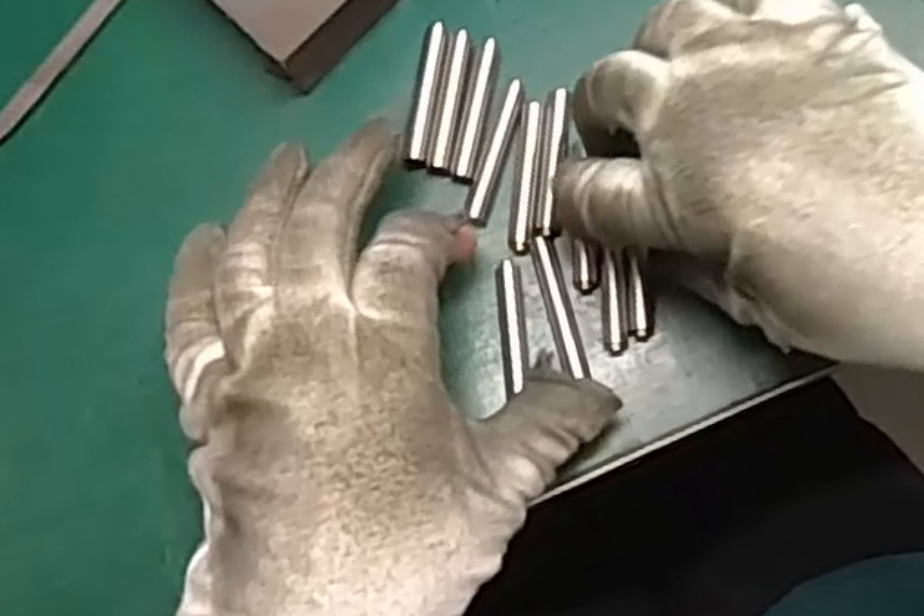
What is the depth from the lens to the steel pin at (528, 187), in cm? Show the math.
Opposite edges: (534, 100), (517, 255)
Physical size across the view ≈ 4.9 cm
Apparent size = √((534 - 517)² + (255 - 100)²) = 156 px
Focal length ≈ 980 px
Distance = focal length · physical size / apparent size = 980 · 4.9 / 156 = 30.8 cm
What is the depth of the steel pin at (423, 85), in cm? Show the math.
Opposite edges: (439, 21), (413, 166)
Physical size across the view ≈ 4.8 cm
Apparent size = √((439 - 413)² + (166 - 21)²) = 147 px
Distance = focal length · physical size / apparent size = 980 · 4.8 / 147 = 32.0 cm
